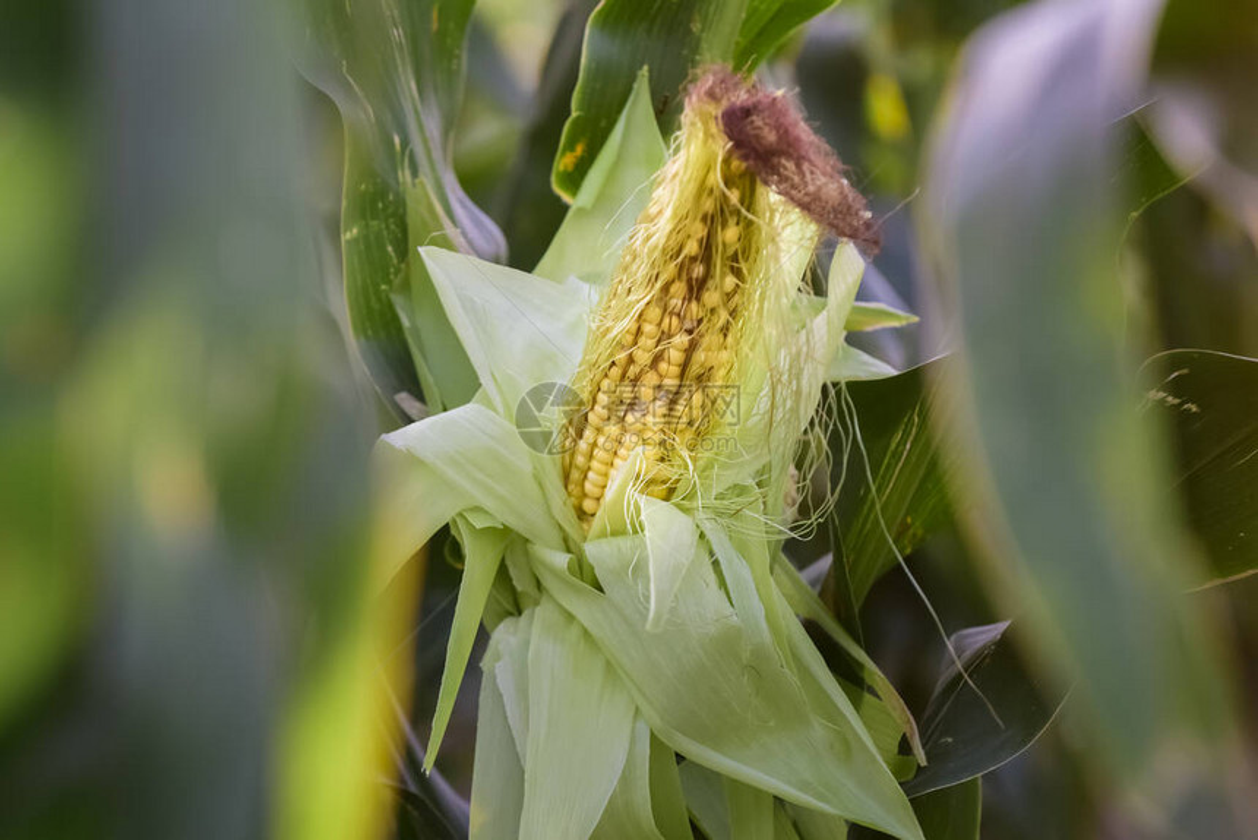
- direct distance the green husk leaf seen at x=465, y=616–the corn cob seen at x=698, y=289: 12.4 cm.
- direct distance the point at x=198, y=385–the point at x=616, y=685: 24.0 cm.
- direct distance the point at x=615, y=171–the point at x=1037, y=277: 29.3 cm.
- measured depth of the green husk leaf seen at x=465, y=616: 41.2 cm.
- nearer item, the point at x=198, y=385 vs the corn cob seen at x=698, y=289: The point at x=198, y=385.
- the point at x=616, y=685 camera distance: 41.4 cm.
